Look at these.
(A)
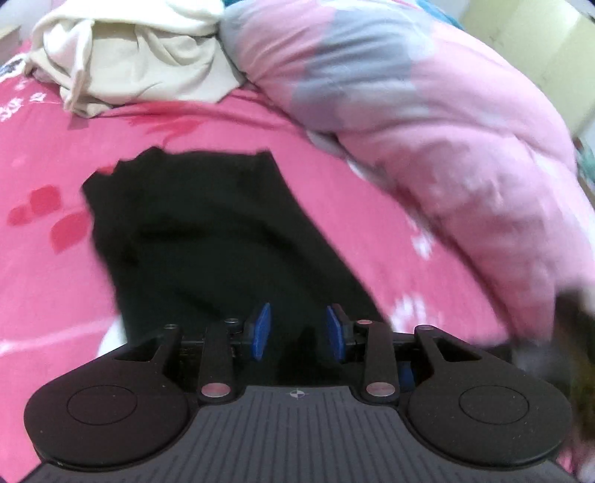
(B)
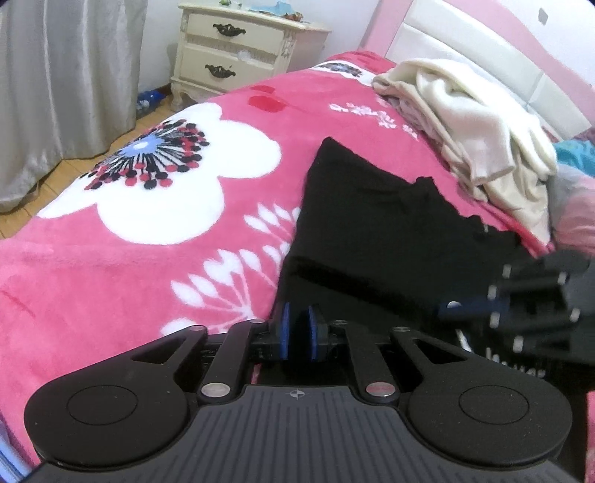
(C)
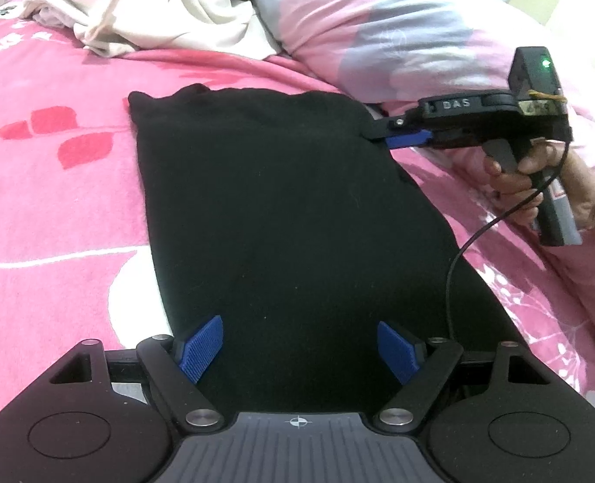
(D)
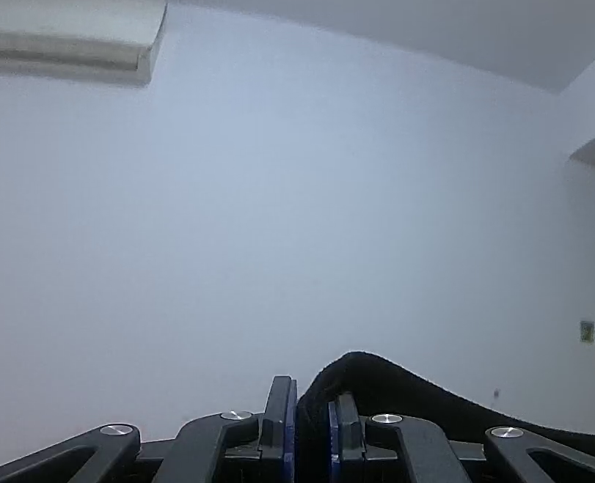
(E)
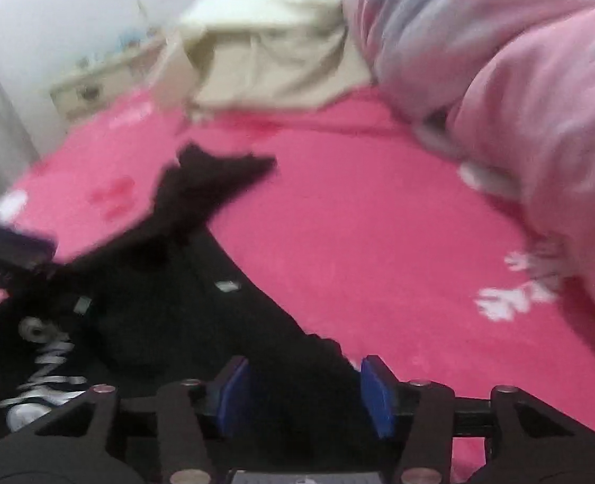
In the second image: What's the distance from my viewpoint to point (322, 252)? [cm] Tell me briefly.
About 19.5 centimeters from the camera.
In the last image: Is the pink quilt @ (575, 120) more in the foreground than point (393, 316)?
yes
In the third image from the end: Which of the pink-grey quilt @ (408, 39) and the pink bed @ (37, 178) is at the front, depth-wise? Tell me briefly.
Closer: the pink bed
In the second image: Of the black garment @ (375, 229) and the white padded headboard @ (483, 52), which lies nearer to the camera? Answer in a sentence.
The closer one is the black garment.
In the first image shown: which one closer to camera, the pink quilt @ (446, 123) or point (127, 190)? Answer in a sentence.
Point (127, 190) sits closer.
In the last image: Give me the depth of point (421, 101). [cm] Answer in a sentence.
That's 33.5 centimeters.
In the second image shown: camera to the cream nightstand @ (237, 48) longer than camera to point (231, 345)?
yes
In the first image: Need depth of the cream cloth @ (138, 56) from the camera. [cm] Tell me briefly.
About 31.2 centimeters.
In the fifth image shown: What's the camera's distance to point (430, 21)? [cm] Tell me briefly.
24.5 centimeters or so.
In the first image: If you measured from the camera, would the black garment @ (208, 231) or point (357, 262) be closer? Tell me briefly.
The black garment @ (208, 231), by the look of it.
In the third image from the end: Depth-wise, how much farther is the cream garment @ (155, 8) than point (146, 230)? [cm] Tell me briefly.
20.4 centimeters farther.
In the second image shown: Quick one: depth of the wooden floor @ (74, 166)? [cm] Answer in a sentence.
That's 76.7 centimeters.
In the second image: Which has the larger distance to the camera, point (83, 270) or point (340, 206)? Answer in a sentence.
The more distant is point (340, 206).
